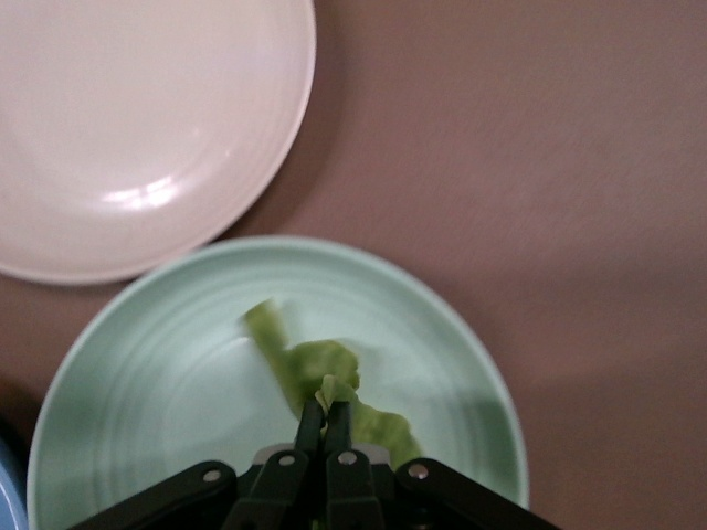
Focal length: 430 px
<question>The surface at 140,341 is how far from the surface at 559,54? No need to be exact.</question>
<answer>225 millimetres.</answer>
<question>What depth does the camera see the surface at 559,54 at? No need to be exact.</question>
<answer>193 millimetres.</answer>
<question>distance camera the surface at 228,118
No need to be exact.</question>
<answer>188 millimetres.</answer>
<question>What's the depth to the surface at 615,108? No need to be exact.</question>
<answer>192 millimetres.</answer>
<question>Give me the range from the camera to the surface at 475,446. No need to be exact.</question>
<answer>177 millimetres.</answer>
